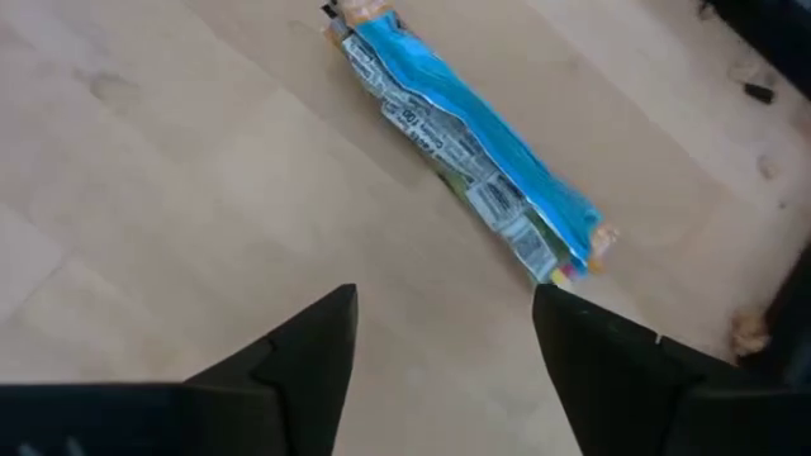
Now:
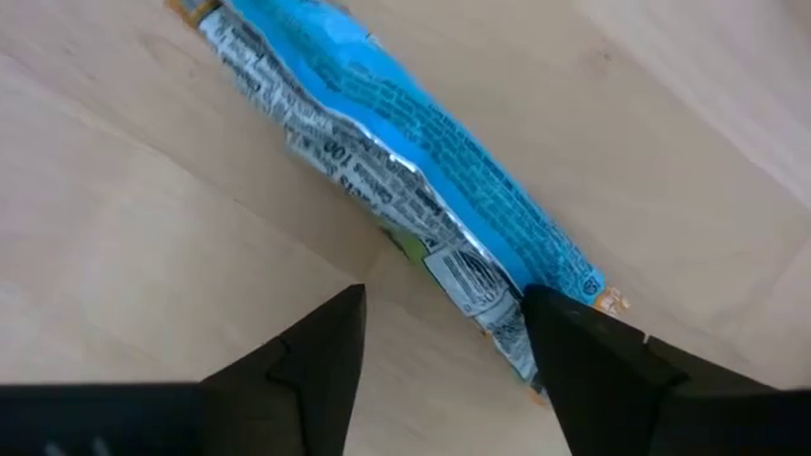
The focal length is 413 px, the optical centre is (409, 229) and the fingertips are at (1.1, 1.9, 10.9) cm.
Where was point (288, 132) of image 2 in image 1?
[383, 101]
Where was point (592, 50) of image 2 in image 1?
[566, 60]
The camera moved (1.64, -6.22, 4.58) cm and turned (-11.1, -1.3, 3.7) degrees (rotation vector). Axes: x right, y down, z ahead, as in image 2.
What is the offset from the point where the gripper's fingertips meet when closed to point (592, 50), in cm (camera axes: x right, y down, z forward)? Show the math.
In image 1: (566, 60)
Lens distortion: small
Without the rotation = (566, 60) rotated by (11.1, 1.3, -3.7) degrees = (580, -57)
Shift in y = -57 − 50 = -107 px
Pixels from centre = -57 − 229 = -286 px
Depth = (focal length × move down − pixels from centre × move ahead) / shift = (413 × (-6.22) − (-286) × 4.58) / (-107) = (-2568.86 − (-1309.88)) / (-107) = -1258.98 / (-107) = 11.8 cm
Right of the camera = (x − centre x) × depth / focal length = (592 − 409) × 11.8 / 413 = 5.2 cm
Down from the camera = (y − centre y) × depth / focal length = (50 − 229) × 11.8 / 413 = -5.1 cm
Offset = (right, down, depth) − fingertips = (5.2, -5.1, 11.8) − (1.1, 1.9, 10.9) = (4.1, -7.0, 0.9) cm
If I closed now, would that point be between the fingertips? no
